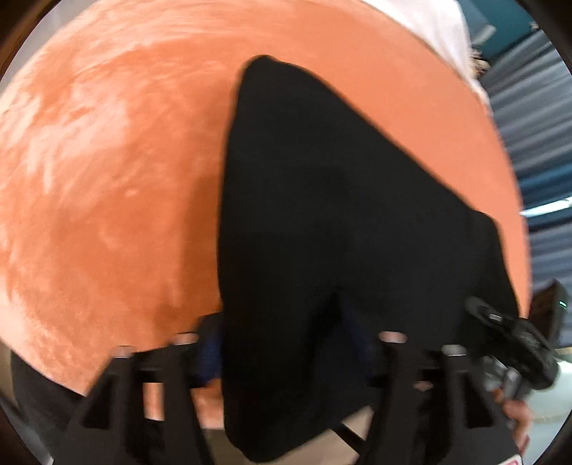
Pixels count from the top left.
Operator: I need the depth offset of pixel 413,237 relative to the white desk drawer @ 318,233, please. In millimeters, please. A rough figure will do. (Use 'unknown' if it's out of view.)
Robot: unknown
Operator: distance camera pixel 113,170
In millimeters, please. A rough figure will do.
Robot: around 100 mm
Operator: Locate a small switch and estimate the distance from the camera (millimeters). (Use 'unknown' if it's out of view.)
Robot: unknown
Operator: How far off is pixel 354,257 from whoever took this picture, in millimeters? A rough figure will do.
Robot: around 134 mm
